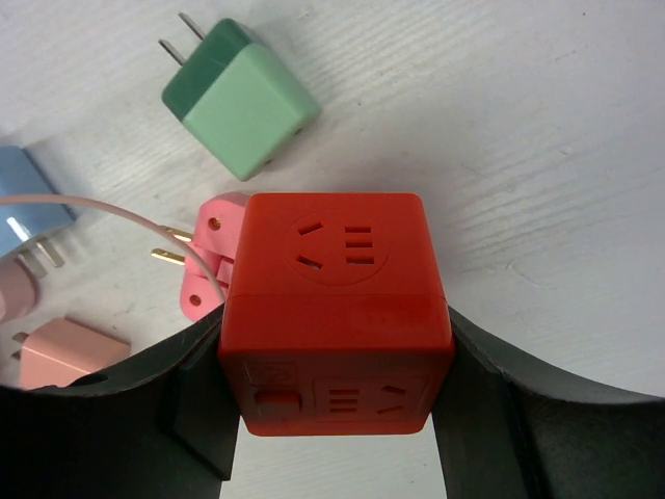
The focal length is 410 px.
Operator: Which is nearer to us in this shot, the red socket cube at pixel (333, 270) or the green adapter at pixel (244, 99)?
Robot: The red socket cube
Operator: Guess how far the desk at pixel (540, 156) is from the lens.
Robot: 0.161 m
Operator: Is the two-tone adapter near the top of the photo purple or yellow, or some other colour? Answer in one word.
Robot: Green
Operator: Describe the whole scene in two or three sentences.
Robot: A dark gripper reaches in over a pale, scuffed surface with a red cube-shaped power socket between its fingers. Around it lie several plugs and adapters in green, blue and pink. A thin pale pink cable crosses the left side.
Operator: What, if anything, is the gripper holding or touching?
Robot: The gripper is holding a red cube-shaped power socket.
Operator: Is pixel (288, 297) farther from the camera than the pink plug at pixel (211, 244)? (yes/no)
Robot: No
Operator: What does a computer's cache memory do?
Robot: It keeps frequently used data close at hand so the processor can get it quickly.
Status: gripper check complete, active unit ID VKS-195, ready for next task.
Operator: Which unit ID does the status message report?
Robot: Unit ID VKS-195
